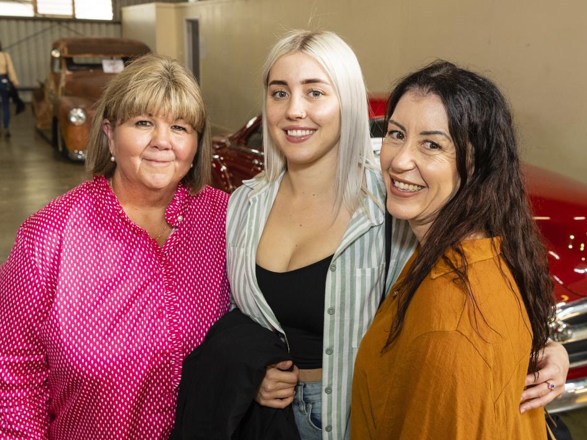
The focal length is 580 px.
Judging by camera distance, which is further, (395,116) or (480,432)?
(395,116)

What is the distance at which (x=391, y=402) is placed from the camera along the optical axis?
3.88 feet

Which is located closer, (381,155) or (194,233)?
(381,155)

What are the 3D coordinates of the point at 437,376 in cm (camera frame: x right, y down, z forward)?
(26, 28, 103)

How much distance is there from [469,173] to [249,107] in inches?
421

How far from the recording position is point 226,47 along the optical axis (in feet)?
41.5

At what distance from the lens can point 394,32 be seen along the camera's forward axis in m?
7.65

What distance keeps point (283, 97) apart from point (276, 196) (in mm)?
318

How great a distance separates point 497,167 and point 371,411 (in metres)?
0.60

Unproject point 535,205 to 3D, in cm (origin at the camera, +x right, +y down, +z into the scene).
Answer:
(125, -8, 294)

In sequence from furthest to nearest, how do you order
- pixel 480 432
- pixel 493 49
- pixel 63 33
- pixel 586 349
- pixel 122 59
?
pixel 63 33
pixel 122 59
pixel 493 49
pixel 586 349
pixel 480 432

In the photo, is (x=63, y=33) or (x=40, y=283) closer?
(x=40, y=283)

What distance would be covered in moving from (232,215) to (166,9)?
47.3 ft

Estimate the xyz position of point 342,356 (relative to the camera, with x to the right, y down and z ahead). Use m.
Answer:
(0.13, 0.36, 1.53)

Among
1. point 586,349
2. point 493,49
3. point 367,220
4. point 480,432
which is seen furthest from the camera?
point 493,49

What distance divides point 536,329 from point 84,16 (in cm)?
2040

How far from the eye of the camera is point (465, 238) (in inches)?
46.4

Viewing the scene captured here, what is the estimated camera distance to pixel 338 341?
5.00 feet

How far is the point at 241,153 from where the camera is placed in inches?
175

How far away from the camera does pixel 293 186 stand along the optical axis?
182 cm

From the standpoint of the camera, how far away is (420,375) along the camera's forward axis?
106 centimetres

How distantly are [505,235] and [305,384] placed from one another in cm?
71

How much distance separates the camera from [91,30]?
1891cm
